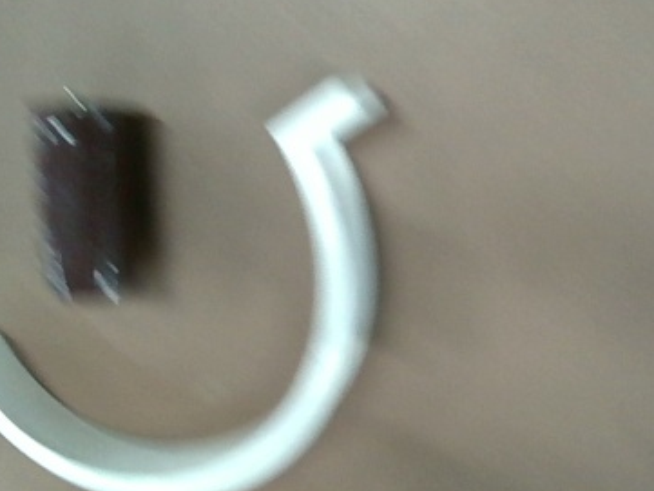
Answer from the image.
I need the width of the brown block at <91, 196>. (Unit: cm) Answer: 3.1
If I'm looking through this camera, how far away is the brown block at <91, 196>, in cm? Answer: 21.9
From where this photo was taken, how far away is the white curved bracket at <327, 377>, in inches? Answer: 8.5
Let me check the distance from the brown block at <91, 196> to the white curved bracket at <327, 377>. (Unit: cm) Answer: 9.3
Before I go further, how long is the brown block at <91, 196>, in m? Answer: 0.060
